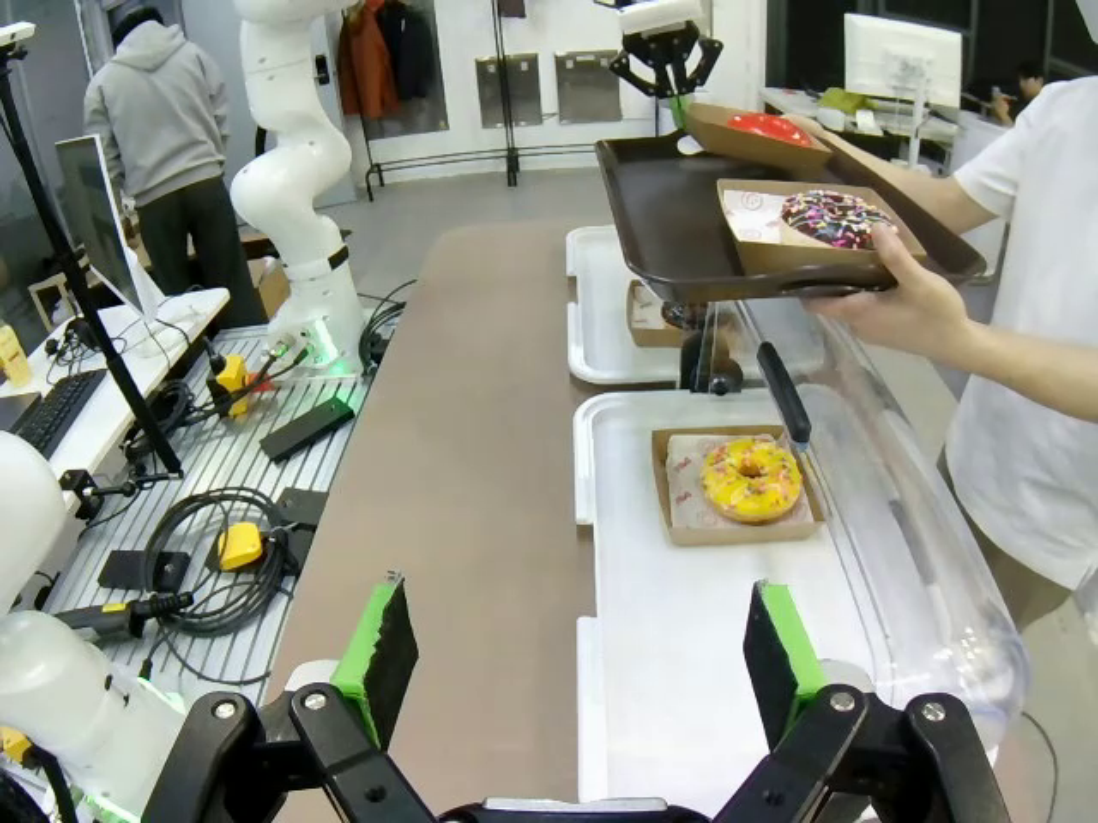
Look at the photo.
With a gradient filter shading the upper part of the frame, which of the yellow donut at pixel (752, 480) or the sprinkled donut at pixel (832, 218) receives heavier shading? the sprinkled donut
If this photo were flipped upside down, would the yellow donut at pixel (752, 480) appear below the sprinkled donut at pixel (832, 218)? no
